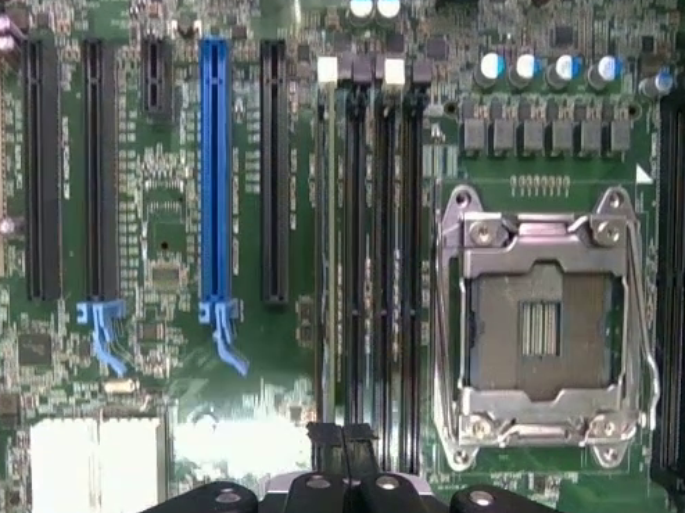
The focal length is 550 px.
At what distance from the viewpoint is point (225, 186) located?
0.627 ft

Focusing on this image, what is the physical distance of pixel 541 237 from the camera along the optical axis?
196 mm

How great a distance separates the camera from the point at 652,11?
0.673 feet

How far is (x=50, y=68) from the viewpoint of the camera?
0.188 metres

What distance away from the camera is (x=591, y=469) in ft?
0.670

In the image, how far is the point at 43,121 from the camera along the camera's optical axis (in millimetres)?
189

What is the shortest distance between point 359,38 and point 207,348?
4.92 inches

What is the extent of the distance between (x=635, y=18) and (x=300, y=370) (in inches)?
7.00

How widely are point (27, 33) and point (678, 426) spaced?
10.95 inches

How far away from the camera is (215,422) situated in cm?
19.6

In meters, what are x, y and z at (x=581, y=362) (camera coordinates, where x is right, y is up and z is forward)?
(0.087, -0.039, 0.201)

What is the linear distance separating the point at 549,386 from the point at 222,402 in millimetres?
120

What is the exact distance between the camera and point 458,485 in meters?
0.201

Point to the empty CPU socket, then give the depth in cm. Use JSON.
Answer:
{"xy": [541, 329], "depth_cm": 20.0}

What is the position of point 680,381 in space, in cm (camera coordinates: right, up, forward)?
(12.5, -4.7, 20.4)
